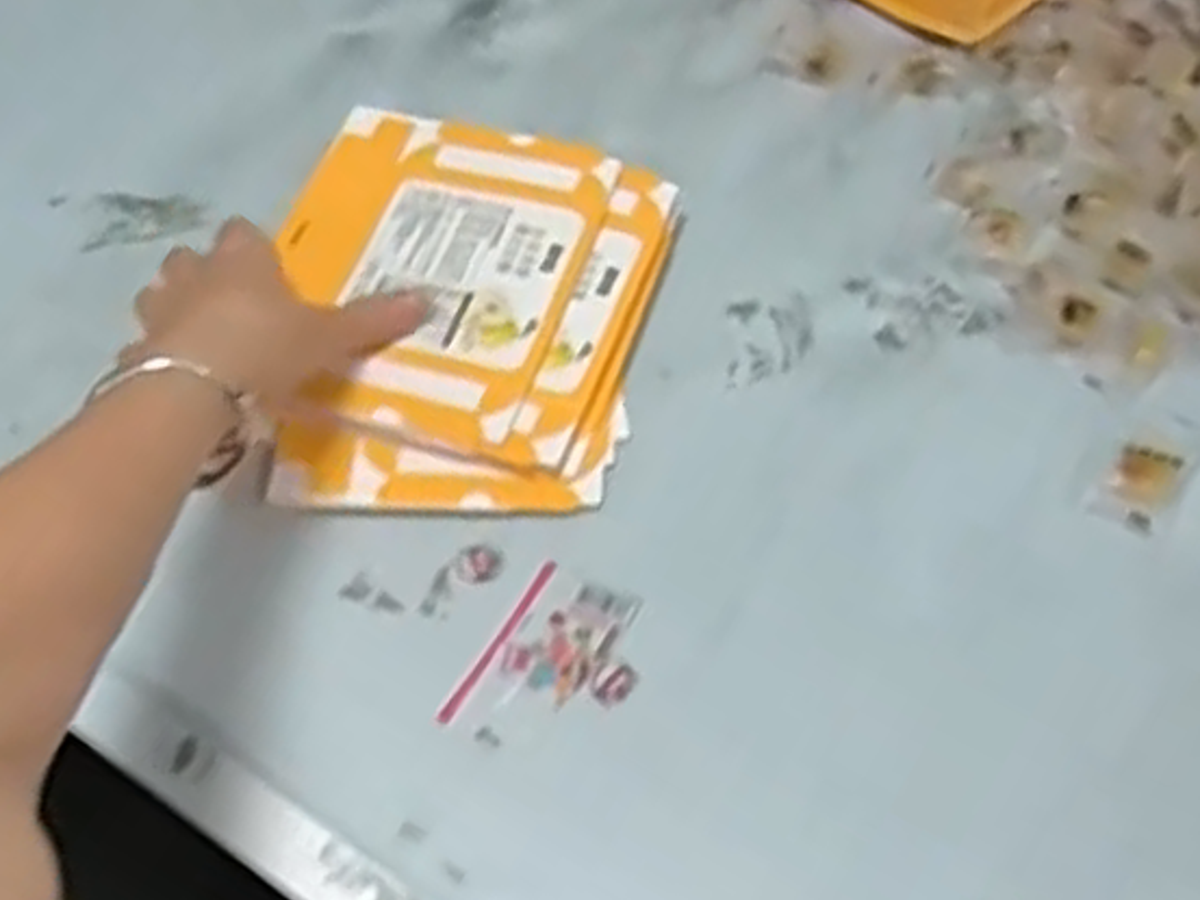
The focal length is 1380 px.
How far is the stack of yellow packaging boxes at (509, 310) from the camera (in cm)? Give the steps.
Endpoints: (275, 242), (672, 242)
Actual size ≈ 17.5 cm
Size in the image = 672 - 275 = 397 px
Depth = focal length × actual size / size in the image = 1380 × 17.5 / 397 = 60.8 cm
